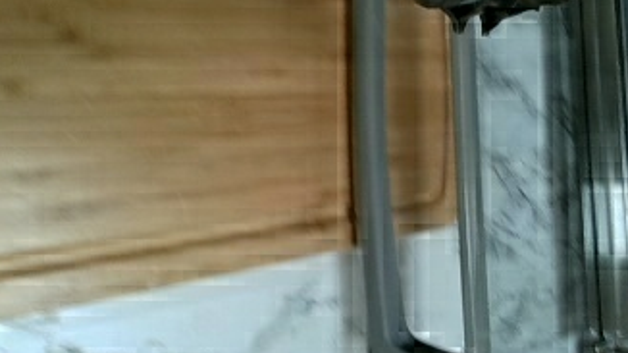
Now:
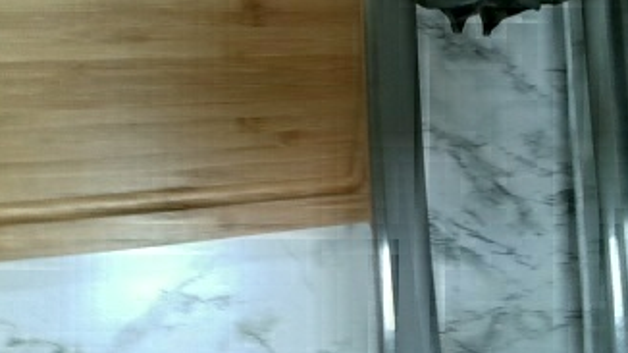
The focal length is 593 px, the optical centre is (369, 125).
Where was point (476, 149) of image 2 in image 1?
[507, 162]
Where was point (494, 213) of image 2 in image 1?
[518, 213]
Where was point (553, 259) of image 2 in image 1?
[555, 248]
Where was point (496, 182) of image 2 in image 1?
[519, 188]
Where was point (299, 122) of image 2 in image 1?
[401, 146]
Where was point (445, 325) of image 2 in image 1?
[489, 305]
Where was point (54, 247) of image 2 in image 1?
[221, 268]
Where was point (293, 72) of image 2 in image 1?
[395, 102]
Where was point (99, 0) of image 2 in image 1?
[244, 36]
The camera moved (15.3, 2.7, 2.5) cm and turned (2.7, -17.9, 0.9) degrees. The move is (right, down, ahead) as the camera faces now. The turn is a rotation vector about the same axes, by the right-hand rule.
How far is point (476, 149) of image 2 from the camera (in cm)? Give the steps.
In image 1: (507, 162)
Lens distortion: small
Without the rotation = (507, 162) rotated by (-2.7, 17.9, -0.9) degrees = (727, 193)
Shift in x = 727 - 476 = 251 px
Pixels from centre = 727 - 369 = 358 px
Depth = (focal length * move right - pixels from centre * move ahead) / shift = (593 * 15.3 - 358 * 2.5) / 251 = (9072.9 - 895) / 251 = 8177.9 / 251 = 32.6 cm
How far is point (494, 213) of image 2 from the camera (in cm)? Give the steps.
In image 1: (518, 213)
Lens distortion: small
Without the rotation = (518, 213) rotated by (-2.7, 17.9, -0.9) degrees = (744, 253)
Shift in x = 744 - 494 = 250 px
Pixels from centre = 744 - 369 = 375 px
Depth = (focal length * move right - pixels from centre * move ahead) / shift = (593 * 15.3 - 375 * 2.5) / 250 = (9072.9 - 937.5) / 250 = 8135.4 / 250 = 32.5 cm
